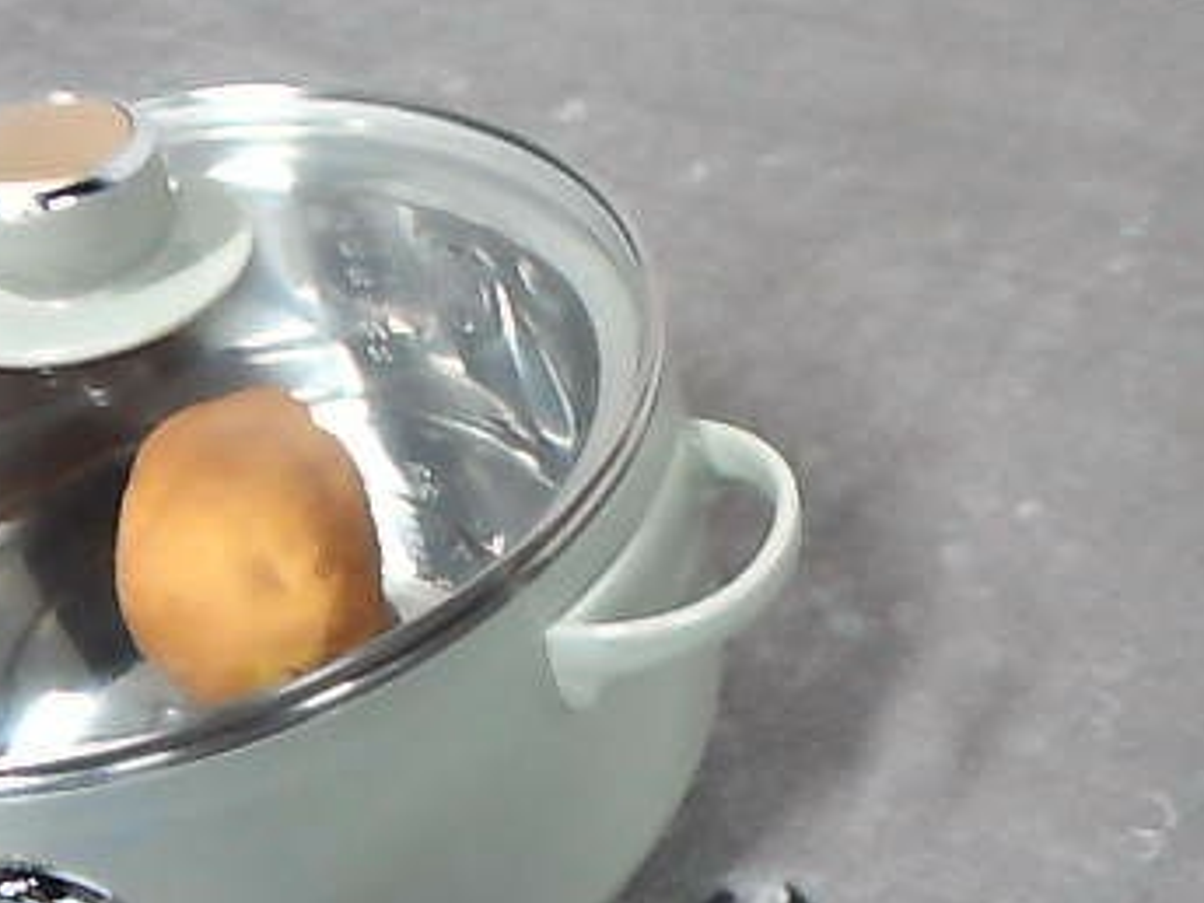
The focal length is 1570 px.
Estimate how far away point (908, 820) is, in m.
0.42
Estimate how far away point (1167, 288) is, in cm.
57.7
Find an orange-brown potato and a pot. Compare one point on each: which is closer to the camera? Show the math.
Orange-brown potato: at (250, 586), depth ≈ 36.6 cm
Pot: at (1, 859), depth ≈ 28.7 cm
Comparison: 28.7 < 36.6
Answer: pot
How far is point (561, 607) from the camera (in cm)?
31.5
